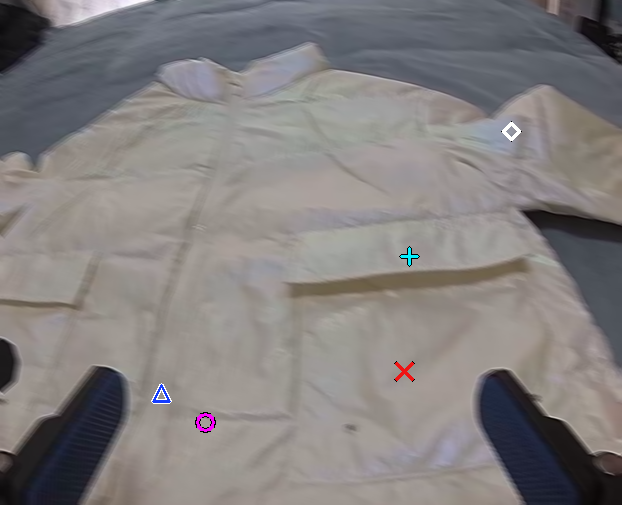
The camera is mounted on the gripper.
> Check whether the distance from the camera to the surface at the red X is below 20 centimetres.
nope
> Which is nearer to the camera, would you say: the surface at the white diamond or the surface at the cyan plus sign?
the surface at the cyan plus sign
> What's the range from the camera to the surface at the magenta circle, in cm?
roughly 28 centimetres
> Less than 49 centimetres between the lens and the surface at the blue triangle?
yep
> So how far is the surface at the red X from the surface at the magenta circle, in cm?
roughly 15 centimetres
